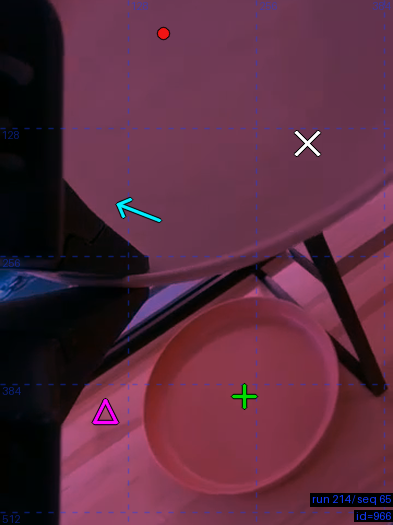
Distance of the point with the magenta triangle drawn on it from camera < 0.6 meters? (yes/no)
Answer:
Yes
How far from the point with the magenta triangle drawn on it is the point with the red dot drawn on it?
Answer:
0.362 meters
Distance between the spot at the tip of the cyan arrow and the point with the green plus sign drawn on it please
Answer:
0.257 meters
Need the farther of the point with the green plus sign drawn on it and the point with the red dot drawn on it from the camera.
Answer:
The point with the green plus sign drawn on it
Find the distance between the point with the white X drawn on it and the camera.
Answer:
0.109 meters
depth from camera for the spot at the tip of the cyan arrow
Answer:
0.126 meters
